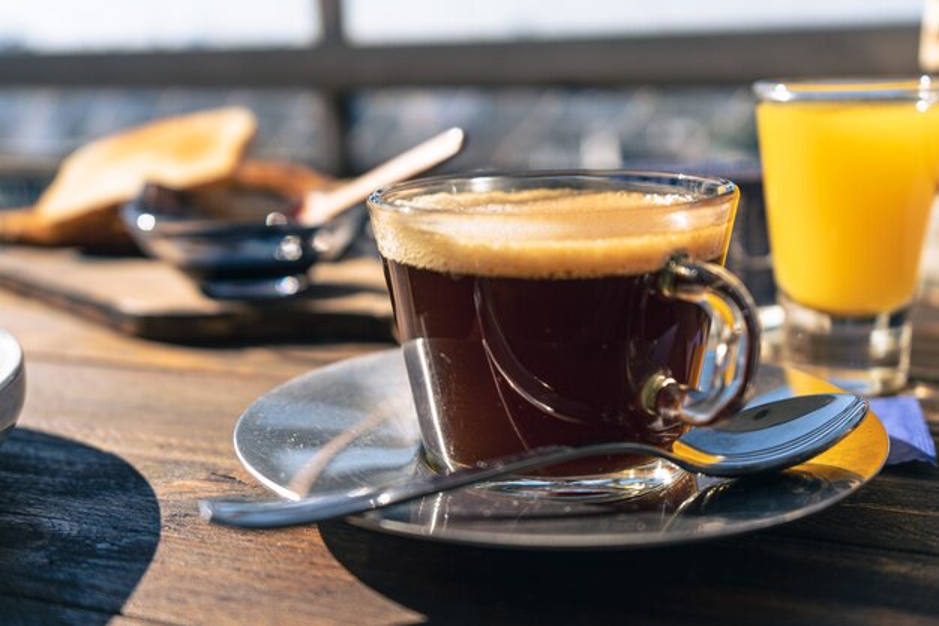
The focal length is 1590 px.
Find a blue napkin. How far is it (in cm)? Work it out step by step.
Position in the image: (905, 430)
Edges: (887, 398), (933, 464)
Span in the image = sqrt((933 - 887)^2 + (464 - 398)^2) = 80 px
Physical span ≈ 1.9 cm
Depth = focal length * physical span / span in the image = 1590 * 1.9 / 80 = 37.8 cm
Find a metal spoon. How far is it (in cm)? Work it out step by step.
Position in the image: (690, 452)
Edges: (209, 520), (866, 412)
Span in the image = sqrt((866 - 209)^2 + (520 - 412)^2) = 666 px
Physical span ≈ 13.9 cm
Depth = focal length * physical span / span in the image = 1590 * 13.9 / 666 = 33.2 cm
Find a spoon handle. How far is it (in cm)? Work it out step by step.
Position in the image: (398, 491)
Edges: (209, 518), (663, 451)
Span in the image = sqrt((663 - 209)^2 + (518 - 451)^2) = 459 px
Physical span ≈ 8.6 cm
Depth = focal length * physical span / span in the image = 1590 * 8.6 / 459 = 29.8 cm
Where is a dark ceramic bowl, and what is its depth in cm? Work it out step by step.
Position in the image: (227, 242)
Edges: (122, 215), (311, 264)
Span in the image = sqrt((311 - 122)^2 + (264 - 215)^2) = 195 px
Physical span ≈ 6.6 cm
Depth = focal length * physical span / span in the image = 1590 * 6.6 / 195 = 53.8 cm
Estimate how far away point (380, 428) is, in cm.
36.5
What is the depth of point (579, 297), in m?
0.325
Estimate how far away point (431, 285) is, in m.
0.338
